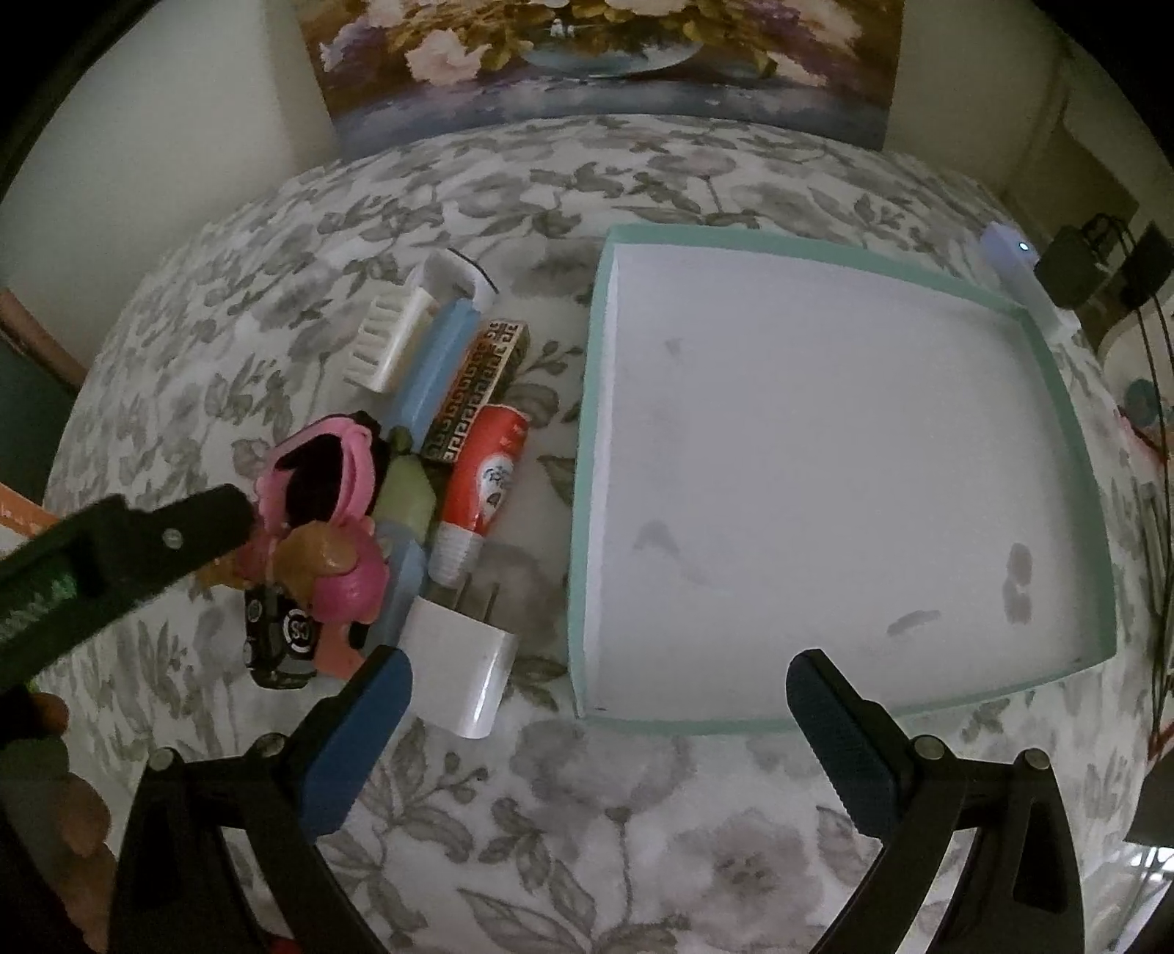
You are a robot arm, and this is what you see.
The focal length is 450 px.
If the wrist turned the camera away from the white comb, would it be turning right or left?
Right

Which half of the picture would contain the white comb, left or right, after a flip that keeps the top and bottom edges where they are?
Right

